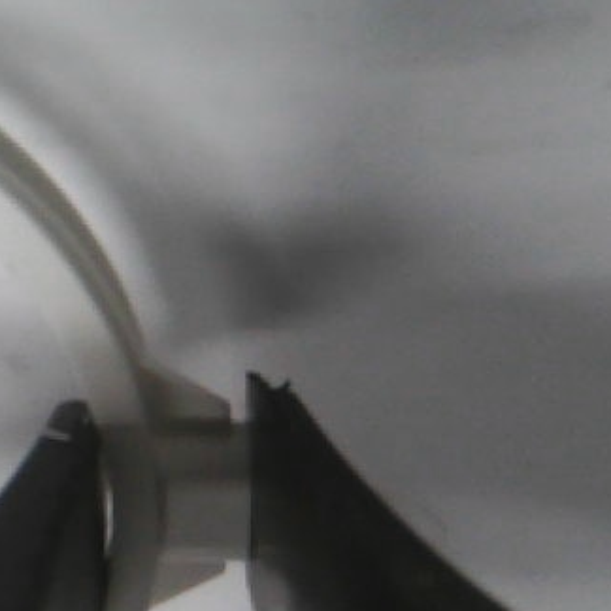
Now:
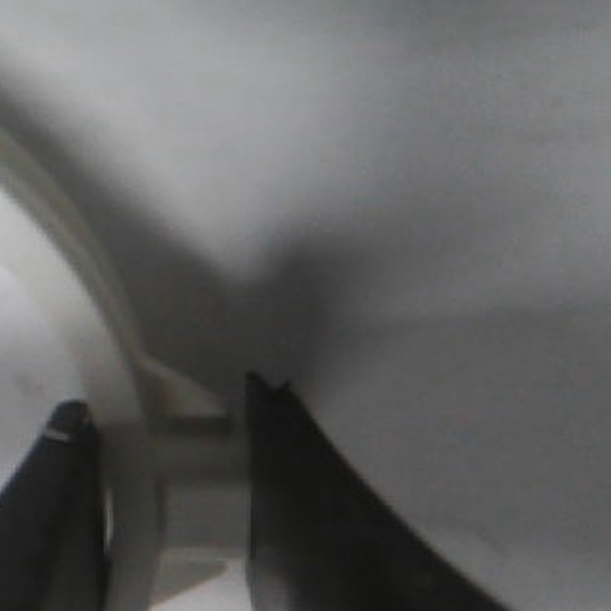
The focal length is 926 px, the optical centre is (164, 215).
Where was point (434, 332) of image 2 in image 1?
[387, 323]
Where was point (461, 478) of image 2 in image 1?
[410, 456]
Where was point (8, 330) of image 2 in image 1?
[2, 314]
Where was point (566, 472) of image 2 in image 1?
[505, 453]
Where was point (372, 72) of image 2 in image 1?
[333, 87]
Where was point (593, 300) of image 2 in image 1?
[528, 296]
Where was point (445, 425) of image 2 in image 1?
[397, 407]
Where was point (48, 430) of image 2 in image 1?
on the gripper
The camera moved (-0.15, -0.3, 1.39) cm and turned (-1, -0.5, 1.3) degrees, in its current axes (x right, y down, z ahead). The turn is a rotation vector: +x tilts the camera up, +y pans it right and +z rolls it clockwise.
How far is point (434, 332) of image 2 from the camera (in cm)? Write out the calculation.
In image 1: (387, 323)
Lens distortion: small
Corrected for the turn = (387, 323) rotated by (1, 0.5, -1.3) degrees = (397, 302)
Parallax in x = 397 - 434 = -37 px
Pixels from centre = 397 - 164 = 233 px
Depth = (focal length * move right - pixels from centre * move ahead) / parallax = (926 * (-0.15) - 233 * 1.39) / (-37) = (-138.9 - 323.87) / (-37) = -462.77 / (-37) = 12.5 cm
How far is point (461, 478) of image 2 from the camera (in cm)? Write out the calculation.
In image 1: (410, 456)
Lens distortion: small
Corrected for the turn = (410, 456) rotated by (1, 0.5, -1.3) degrees = (423, 434)
Parallax in y = 434 - 478 = -44 px
Pixels from centre = 434 - 215 = 219 px
Depth = (focal length * move down - pixels from centre * move ahead) / parallax = (926 * (-0.3) - 219 * 1.39) / (-44) = (-277.8 - 304.41) / (-44) = -582.21 / (-44) = 13.2 cm
